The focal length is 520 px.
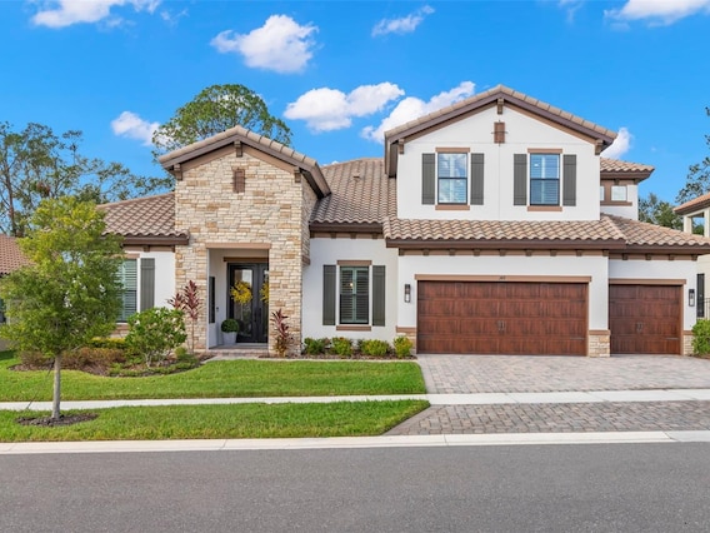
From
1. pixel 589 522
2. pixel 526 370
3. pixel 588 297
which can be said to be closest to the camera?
pixel 589 522

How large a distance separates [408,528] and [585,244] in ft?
40.9

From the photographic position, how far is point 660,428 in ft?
24.9

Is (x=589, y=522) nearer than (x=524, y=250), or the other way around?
(x=589, y=522)

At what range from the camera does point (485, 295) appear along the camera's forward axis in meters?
15.5

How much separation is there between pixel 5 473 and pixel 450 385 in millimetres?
7629

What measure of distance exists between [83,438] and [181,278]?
330 inches

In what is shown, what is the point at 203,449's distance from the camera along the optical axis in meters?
6.89

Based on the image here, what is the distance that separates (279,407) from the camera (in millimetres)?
8822

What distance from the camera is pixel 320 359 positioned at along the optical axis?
14.5 m

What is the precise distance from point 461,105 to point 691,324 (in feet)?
31.8

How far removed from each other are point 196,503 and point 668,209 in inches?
1949

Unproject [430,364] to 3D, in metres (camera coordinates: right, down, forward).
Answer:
(1.99, 2.58, 13.63)

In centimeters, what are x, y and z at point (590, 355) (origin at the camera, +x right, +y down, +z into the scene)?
(688, 261, 1498)

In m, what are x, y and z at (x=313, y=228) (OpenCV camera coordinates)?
(-1.30, -1.19, 16.34)

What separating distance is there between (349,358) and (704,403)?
8.52 m

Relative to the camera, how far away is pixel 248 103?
3037cm

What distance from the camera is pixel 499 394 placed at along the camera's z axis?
392 inches

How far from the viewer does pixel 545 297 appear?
15410 mm

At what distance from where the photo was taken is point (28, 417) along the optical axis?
870cm

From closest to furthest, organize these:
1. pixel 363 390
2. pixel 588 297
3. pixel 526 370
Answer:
pixel 363 390 → pixel 526 370 → pixel 588 297

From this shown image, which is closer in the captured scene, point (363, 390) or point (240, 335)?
point (363, 390)

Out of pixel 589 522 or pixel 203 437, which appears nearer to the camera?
pixel 589 522
